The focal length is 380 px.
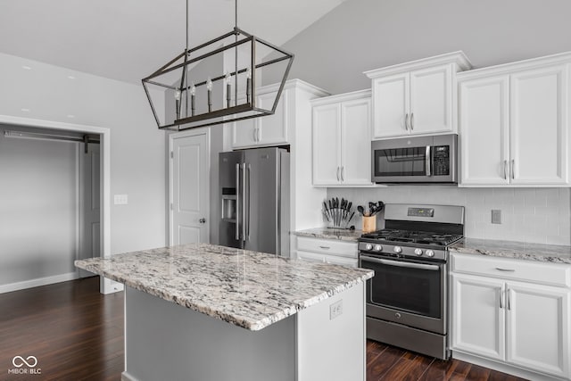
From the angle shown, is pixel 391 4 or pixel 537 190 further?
pixel 391 4

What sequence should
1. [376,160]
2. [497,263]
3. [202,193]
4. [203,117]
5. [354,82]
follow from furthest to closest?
[202,193], [354,82], [376,160], [497,263], [203,117]

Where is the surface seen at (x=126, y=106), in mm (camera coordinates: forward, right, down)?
(4793, -2035, -1071)

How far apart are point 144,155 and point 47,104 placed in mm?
1235

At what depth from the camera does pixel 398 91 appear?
3.21 m

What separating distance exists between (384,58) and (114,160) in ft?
11.1

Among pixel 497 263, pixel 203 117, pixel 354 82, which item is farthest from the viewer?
pixel 354 82

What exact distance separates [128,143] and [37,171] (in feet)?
4.37

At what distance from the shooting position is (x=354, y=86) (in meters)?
3.97

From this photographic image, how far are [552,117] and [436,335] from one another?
1775mm

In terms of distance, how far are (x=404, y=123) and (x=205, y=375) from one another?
2420mm

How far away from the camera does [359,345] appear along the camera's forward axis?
1917 mm

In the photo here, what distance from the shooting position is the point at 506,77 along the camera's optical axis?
2775 millimetres

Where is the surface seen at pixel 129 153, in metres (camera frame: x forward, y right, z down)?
(4.83, -2.00, -0.48)

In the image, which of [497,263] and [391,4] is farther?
[391,4]

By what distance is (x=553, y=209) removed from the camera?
2912 millimetres

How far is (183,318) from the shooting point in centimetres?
208

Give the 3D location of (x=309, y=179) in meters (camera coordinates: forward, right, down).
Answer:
(3.88, 0.24, -0.11)

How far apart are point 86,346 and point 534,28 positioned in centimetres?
446

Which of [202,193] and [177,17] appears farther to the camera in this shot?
[202,193]

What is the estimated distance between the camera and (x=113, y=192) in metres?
4.66

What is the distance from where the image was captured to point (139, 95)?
4.93 metres

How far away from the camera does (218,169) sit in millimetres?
4484
